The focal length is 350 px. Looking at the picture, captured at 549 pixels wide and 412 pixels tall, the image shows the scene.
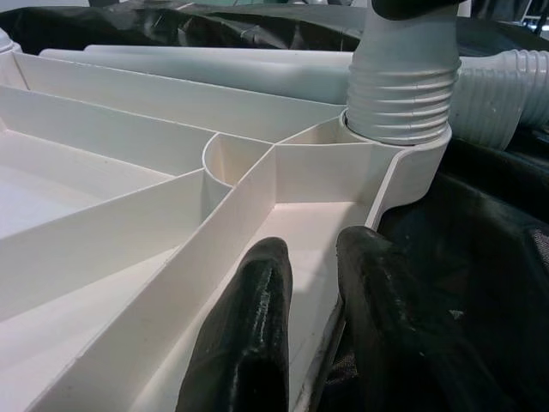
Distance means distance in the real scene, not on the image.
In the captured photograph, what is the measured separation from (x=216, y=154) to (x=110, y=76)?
0.499 ft

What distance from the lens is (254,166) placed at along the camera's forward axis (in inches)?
6.55

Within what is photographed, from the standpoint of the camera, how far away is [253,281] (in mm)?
72

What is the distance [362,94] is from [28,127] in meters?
0.256

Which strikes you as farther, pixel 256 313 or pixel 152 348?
pixel 152 348

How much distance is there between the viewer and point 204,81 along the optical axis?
0.259 m

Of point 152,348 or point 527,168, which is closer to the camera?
point 152,348

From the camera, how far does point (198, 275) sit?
0.133 meters

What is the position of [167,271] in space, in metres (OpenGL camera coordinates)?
(-0.036, -0.022, -0.117)

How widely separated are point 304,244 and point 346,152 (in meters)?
0.054

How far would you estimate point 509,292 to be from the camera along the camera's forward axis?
140 millimetres

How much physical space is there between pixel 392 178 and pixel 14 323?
6.86 inches

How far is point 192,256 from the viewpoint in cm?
12.8

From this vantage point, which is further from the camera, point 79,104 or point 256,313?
point 79,104

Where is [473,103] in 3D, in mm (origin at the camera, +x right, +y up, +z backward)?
(120, 62, -212)

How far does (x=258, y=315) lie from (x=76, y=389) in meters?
0.057

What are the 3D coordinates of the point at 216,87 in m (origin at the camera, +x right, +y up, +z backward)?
(-0.042, 0.083, -0.246)

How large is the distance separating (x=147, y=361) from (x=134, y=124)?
15.5 cm

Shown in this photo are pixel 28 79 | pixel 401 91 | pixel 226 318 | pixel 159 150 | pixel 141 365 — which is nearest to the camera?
pixel 226 318

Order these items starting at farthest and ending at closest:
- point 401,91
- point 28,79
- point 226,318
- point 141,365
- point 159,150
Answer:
point 28,79 → point 159,150 → point 401,91 → point 141,365 → point 226,318

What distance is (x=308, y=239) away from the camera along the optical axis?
17.8cm

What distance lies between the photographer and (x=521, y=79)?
0.659 feet

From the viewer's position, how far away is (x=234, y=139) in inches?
7.37
